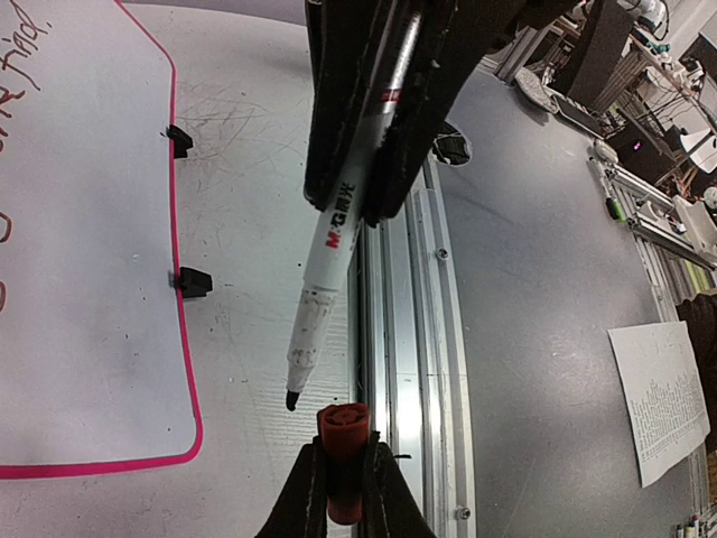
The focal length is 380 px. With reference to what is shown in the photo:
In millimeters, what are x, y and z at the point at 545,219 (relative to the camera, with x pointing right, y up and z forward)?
(270, 59, 476)

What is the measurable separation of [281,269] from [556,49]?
9.141ft

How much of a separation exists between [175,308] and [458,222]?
1.000 feet

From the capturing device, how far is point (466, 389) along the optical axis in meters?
0.32

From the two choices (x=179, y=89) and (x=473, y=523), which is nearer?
(x=473, y=523)

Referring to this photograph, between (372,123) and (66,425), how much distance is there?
181mm

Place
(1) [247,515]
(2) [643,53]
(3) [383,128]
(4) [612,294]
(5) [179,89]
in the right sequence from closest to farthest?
(3) [383,128]
(1) [247,515]
(5) [179,89]
(4) [612,294]
(2) [643,53]

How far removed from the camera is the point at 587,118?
0.71 m

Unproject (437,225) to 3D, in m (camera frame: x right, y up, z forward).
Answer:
(0.094, 0.038, 0.395)

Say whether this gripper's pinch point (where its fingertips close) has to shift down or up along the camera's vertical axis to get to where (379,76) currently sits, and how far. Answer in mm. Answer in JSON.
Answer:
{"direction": "up", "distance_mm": 91}

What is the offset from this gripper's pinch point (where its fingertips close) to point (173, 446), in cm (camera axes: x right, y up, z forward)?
(-10.6, -5.9, 10.0)

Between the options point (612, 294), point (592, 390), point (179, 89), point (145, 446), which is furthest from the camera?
point (612, 294)

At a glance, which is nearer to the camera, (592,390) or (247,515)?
(247,515)

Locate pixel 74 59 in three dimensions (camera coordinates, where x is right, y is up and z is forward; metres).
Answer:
(-0.210, 0.154, 0.210)

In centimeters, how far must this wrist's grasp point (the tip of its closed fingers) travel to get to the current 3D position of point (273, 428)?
19.3

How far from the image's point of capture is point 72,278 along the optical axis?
17.1cm

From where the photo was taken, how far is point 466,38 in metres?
0.07

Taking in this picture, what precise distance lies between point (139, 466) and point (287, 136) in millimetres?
357

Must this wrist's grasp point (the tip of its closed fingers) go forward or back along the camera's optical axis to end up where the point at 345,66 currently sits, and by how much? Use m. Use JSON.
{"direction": "back", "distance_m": 0.025}

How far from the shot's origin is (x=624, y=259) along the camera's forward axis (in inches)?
20.06

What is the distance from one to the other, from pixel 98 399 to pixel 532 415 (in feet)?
1.18

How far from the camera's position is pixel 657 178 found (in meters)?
1.89

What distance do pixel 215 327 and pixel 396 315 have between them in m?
0.15

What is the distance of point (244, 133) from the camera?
1.298 ft

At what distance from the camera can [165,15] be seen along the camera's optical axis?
1.554 feet

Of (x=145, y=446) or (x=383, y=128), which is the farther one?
(x=145, y=446)

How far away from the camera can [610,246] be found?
0.51 metres
